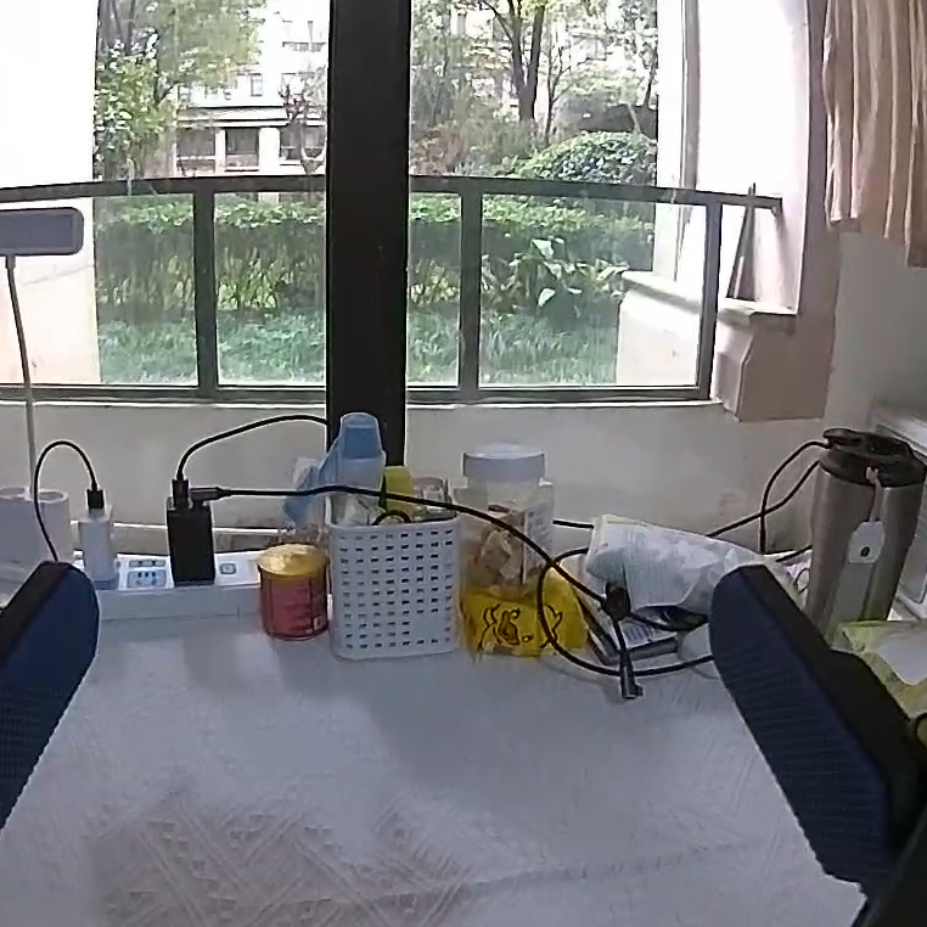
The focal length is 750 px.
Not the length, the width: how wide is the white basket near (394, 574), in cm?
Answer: Looks like 9.1 cm.
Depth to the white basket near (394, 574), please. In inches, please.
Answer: Somewhere near 20.5 in.
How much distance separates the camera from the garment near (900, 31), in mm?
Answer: It's roughly 1131 mm from the lens.
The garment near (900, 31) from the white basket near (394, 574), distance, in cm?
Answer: Around 140.5 cm, point to point.
